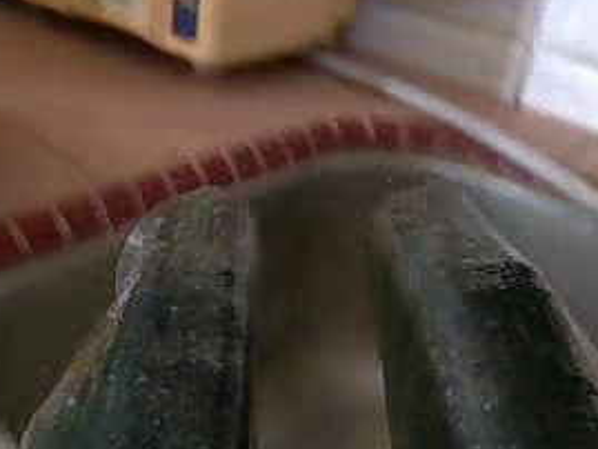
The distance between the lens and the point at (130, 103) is 46 centimeters.
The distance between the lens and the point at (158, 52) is 53 centimeters.
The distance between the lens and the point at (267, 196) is 44 centimeters.
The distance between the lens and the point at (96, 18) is 50 centimeters.
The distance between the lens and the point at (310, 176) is 46 centimeters.
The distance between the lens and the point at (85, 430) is 6 centimeters.
